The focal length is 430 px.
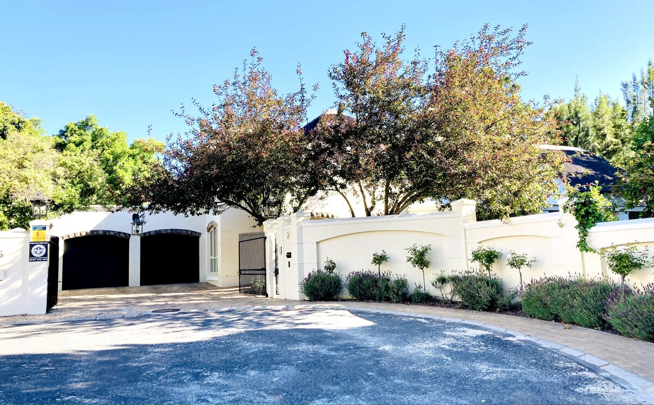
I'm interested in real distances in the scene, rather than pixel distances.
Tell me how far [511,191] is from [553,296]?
11.9 ft

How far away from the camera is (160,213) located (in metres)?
21.1

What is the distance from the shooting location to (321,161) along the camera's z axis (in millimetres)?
12234

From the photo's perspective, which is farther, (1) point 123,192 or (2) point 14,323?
(1) point 123,192

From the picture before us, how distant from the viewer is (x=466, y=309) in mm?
9938

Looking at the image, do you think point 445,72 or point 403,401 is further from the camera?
point 445,72

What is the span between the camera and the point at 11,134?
17156 mm

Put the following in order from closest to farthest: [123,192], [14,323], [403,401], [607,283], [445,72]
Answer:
[403,401] < [607,283] < [14,323] < [445,72] < [123,192]

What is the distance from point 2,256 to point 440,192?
11.2 m

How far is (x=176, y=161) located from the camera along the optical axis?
47.4 feet

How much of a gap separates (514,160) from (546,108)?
3.66 meters

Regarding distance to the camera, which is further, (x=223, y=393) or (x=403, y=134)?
(x=403, y=134)

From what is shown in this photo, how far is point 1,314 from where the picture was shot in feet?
34.6

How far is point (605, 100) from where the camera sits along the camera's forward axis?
29.2 m

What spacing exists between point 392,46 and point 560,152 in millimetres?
5848

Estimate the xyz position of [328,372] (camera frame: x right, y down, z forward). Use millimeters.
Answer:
(16, 2043, 5207)

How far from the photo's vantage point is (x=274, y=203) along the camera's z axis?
13750 millimetres

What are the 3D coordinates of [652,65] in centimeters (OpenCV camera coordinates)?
(2104, -889, 2805)

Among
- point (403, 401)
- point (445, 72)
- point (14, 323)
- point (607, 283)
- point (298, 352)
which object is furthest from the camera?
point (445, 72)

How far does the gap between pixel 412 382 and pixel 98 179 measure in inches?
666

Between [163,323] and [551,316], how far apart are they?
7822mm

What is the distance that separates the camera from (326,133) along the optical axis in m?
12.4

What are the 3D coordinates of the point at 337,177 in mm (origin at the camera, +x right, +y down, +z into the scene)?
(307, -764, 13203)
